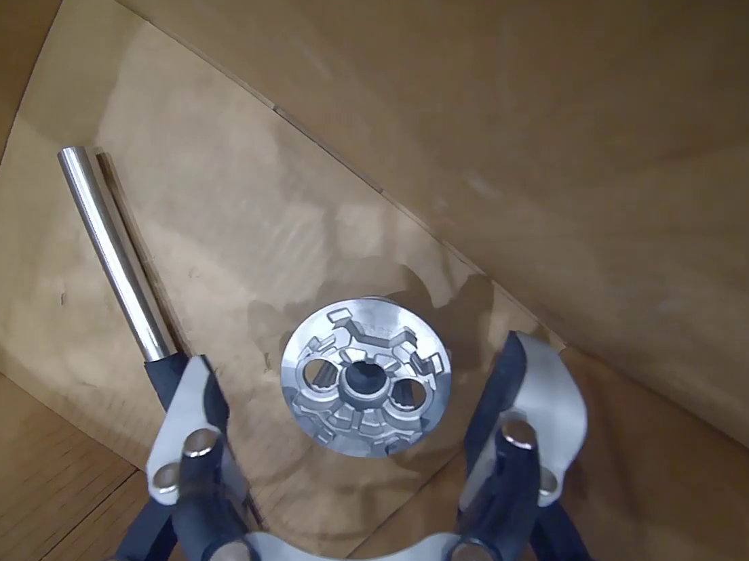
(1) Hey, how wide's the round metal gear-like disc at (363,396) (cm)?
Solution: 5.7
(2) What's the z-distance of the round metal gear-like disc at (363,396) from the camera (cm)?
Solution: 11.0
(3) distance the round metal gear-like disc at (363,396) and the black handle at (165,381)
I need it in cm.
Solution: 11.7
